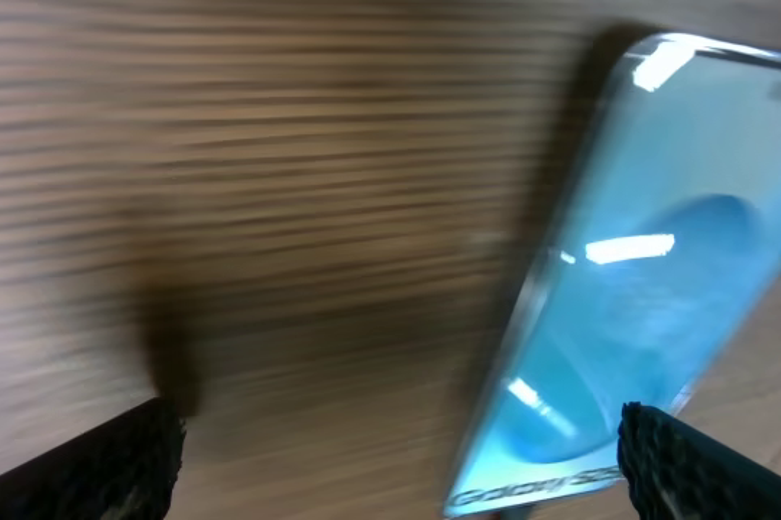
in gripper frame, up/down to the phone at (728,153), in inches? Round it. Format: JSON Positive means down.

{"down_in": -2}

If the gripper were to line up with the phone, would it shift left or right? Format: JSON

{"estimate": "right"}

